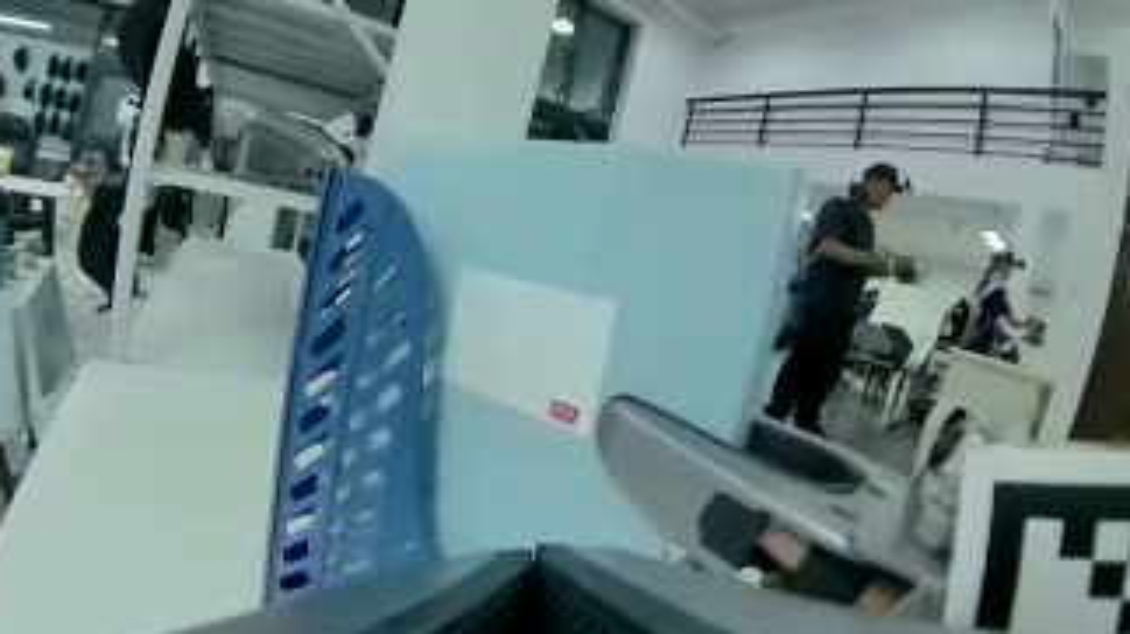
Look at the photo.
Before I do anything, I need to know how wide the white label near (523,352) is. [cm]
5.5 centimetres.
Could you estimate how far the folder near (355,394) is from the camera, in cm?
27.1 centimetres.
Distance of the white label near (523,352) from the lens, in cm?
22.2 centimetres.
